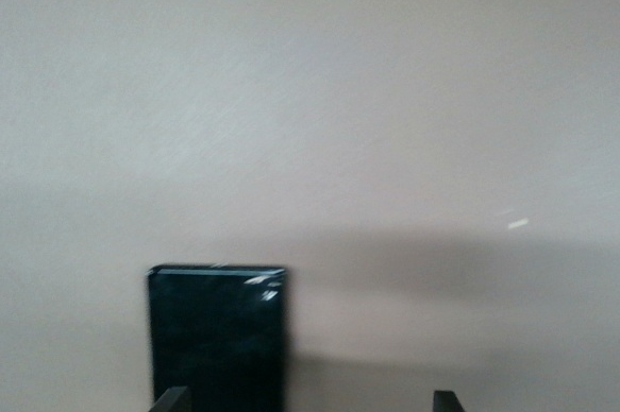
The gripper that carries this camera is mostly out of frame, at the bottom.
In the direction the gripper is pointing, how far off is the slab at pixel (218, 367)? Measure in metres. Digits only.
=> 0.063
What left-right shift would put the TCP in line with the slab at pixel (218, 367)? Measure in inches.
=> left: 2.3
